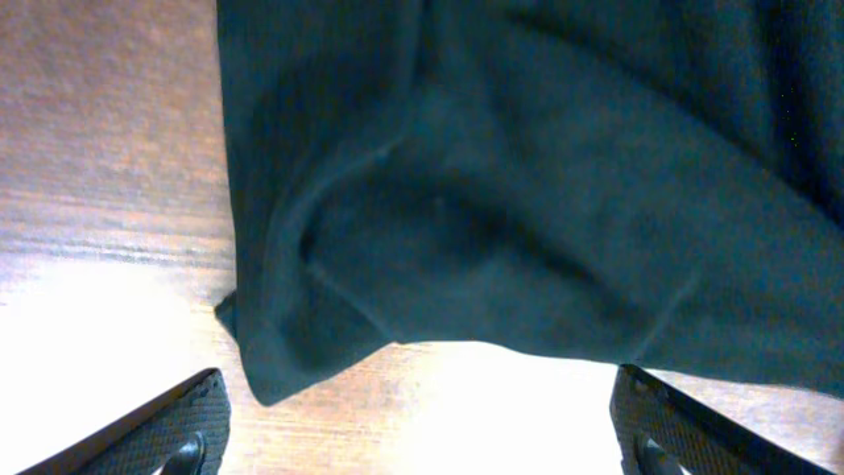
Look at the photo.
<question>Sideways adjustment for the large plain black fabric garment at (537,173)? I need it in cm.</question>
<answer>4.4 cm right</answer>
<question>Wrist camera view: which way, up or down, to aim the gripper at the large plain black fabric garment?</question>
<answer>up</answer>
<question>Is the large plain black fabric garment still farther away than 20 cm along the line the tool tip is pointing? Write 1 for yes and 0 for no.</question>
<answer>0</answer>
